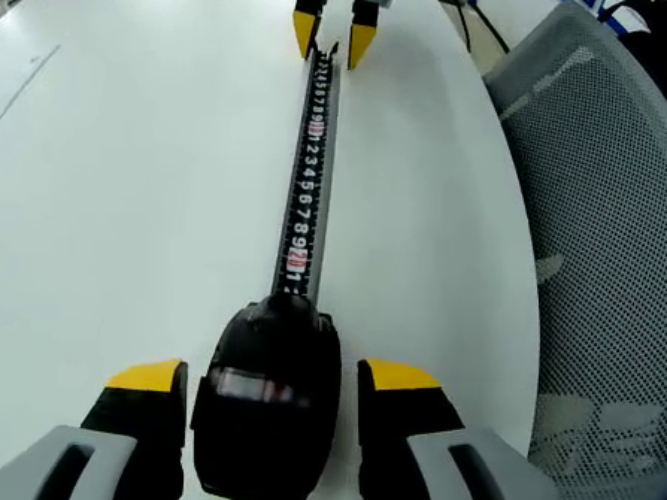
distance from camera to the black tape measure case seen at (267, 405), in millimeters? Approx. 79 millimeters.
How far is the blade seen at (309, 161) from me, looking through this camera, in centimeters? Approx. 22.1 centimeters.
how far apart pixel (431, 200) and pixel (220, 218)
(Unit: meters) Approx. 0.154 meters.
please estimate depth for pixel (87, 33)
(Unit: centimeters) Approx. 27.2 centimeters.
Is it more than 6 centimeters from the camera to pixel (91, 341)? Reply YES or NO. YES.
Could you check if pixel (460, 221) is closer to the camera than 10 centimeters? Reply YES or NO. NO.
